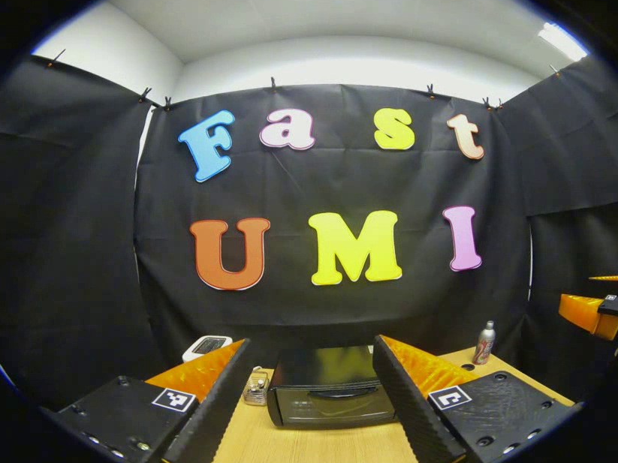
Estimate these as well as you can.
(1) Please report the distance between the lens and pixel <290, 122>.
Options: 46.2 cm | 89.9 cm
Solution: 89.9 cm
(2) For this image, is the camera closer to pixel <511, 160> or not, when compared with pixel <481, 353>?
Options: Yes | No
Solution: No
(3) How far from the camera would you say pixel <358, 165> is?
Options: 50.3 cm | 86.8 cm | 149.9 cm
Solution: 86.8 cm
